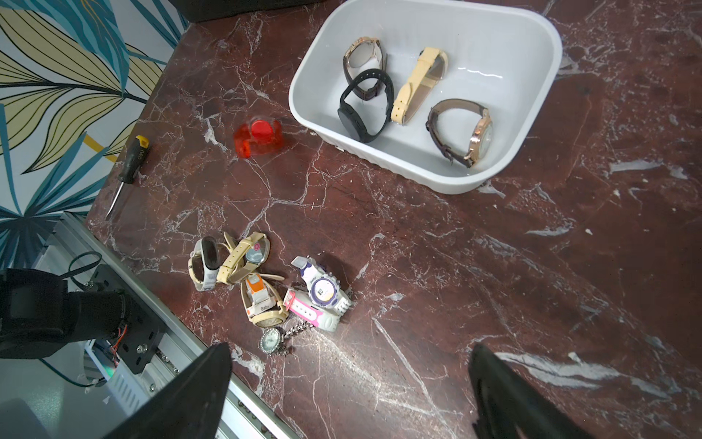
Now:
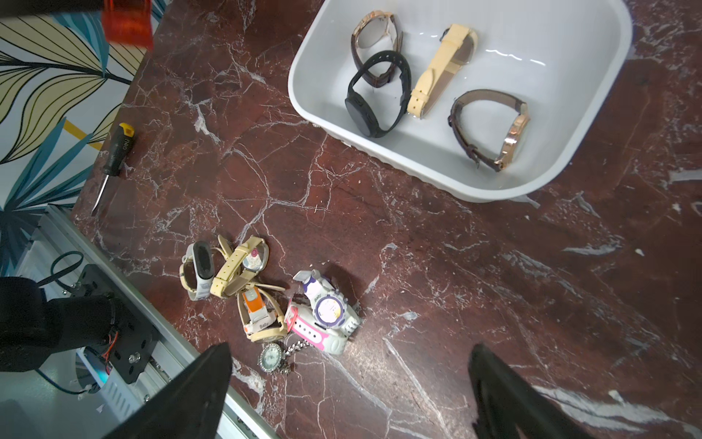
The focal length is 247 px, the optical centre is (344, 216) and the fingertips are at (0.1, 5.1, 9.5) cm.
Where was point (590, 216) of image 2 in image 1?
[547, 203]
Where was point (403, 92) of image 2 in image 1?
[388, 103]
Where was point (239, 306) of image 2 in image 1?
[242, 293]
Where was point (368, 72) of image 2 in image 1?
[357, 87]
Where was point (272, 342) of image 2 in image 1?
[272, 326]
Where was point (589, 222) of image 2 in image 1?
[547, 208]
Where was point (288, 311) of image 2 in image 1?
[286, 295]
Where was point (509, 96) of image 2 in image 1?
[474, 103]
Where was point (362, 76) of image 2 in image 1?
[352, 90]
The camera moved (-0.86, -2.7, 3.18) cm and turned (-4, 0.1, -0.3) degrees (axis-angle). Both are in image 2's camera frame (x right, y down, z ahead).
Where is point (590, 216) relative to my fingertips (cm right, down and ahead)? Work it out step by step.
Match in image 1: (547, 203)
Lens distortion: small
Corrected for the turn = (547, 203) rotated by (4, -0.1, 0.3) degrees = (548, 187)
Disparity in x = 548 − 590 = -42 px
Pixels from centre = 548 − 344 = 204 px
Depth = (focal length × move right − pixels from centre × move ahead) ÷ disparity = (247 × (-0.86) − 204 × 3.18) ÷ (-42) = (-212.42 − 648.72) ÷ (-42) = -861.14 ÷ (-42) = 20.5 cm
Right of the camera = (x − centre x) × depth ÷ focal length = (590 − 344) × 20.5 ÷ 247 = 20.4 cm
Down from the camera = (y − centre y) × depth ÷ focal length = (216 − 216) × 20.5 ÷ 247 = 0.0 cm
From the fingertips = (right, down, depth) − fingertips = (20.4, 0.0, 20.5) − (0.1, 5.1, 9.5) = (20.3, -5.1, 11.0) cm
Between the fingers? no
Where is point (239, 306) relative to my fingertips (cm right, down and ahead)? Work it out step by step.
Match in image 1: (242, 293)
Lens distortion: small
Corrected for the turn = (242, 293) rotated by (4, -0.1, 0.3) degrees = (243, 274)
Disparity in y = 274 − 306 = -32 px
Pixels from centre = 274 − 216 = 58 px
Depth = (focal length × move down − pixels from centre × move ahead) ÷ disparity = (247 × (-2.7) − 58 × 3.18) ÷ (-32) = (-666.9 − 184.44) ÷ (-32) = -851.34 ÷ (-32) = 26.6 cm
Right of the camera ≈ -11.3 cm
Down from the camera ≈ 9.1 cm
From the fingertips = (right, down, depth) − fingertips = (-11.3, 9.1, 26.6) − (0.1, 5.1, 9.5) = (-11.4, 4.0, 17.1) cm
Between the fingers? no
